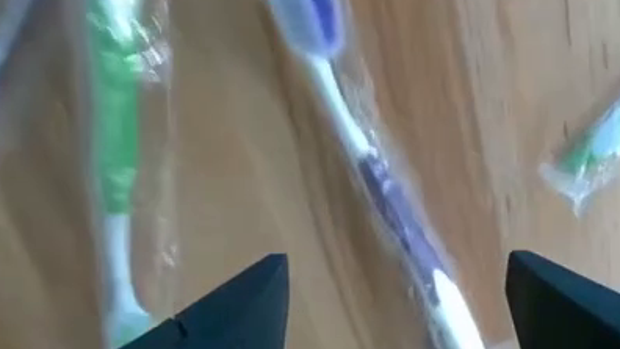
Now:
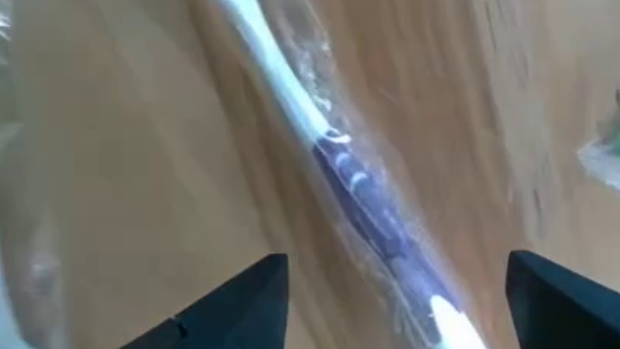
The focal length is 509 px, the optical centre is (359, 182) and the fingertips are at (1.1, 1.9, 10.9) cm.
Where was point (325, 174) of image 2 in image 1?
[366, 181]
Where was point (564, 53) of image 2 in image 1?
[528, 100]
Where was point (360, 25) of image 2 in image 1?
[395, 78]
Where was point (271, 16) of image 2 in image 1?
[337, 74]
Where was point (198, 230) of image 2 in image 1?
[268, 218]
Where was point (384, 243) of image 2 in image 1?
[404, 231]
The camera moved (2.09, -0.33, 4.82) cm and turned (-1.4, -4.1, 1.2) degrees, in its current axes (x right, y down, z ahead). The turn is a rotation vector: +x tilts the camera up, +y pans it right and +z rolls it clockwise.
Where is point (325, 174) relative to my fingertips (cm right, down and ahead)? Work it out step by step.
Same point in image 1: (366, 181)
Lens distortion: small
Corrected for the turn = (366, 181) rotated by (1.4, 4.1, -1.2) degrees = (402, 168)
Shift in x = 402 - 325 = 77 px
Pixels from centre = 402 - 359 = 43 px
Depth = (focal length × move right - pixels from centre × move ahead) / shift = (509 × 2.09 - 43 × 4.82) / 77 = (1063.81 - 207.26) / 77 = 856.55 / 77 = 11.1 cm
Right of the camera = (x - centre x) × depth / focal length = (325 - 359) × 11.1 / 509 = -0.7 cm
Down from the camera = (y - centre y) × depth / focal length = (174 - 182) × 11.1 / 509 = -0.2 cm
Offset = (right, down, depth) - fingertips = (-0.7, -0.2, 11.1) - (1.1, 1.9, 10.9) = (-1.8, -2.1, 0.2) cm
Between the fingers? no
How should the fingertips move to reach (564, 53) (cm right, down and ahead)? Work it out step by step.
Same point in image 1: (528, 100)
Lens distortion: small
Corrected for the turn = (528, 100) rotated by (1.4, 4.1, -1.2) degrees = (568, 81)
Shift in y = 81 - 53 = 28 px
Pixels from centre = 81 - 182 = -101 px
Depth = (focal length × move down - pixels from centre × move ahead) / shift = (509 × (-0.33) - (-101) × 4.82) / 28 = (-167.97 - (-486.82)) / 28 = 318.85 / 28 = 11.4 cm
Right of the camera = (x - centre x) × depth / focal length = (564 - 359) × 11.4 / 509 = 4.6 cm
Down from the camera = (y - centre y) × depth / focal length = (53 - 182) × 11.4 / 509 = -2.9 cm
Offset = (right, down, depth) - fingertips = (4.6, -2.9, 11.4) - (1.1, 1.9, 10.9) = (3.5, -4.8, 0.5) cm
Between the fingers? no
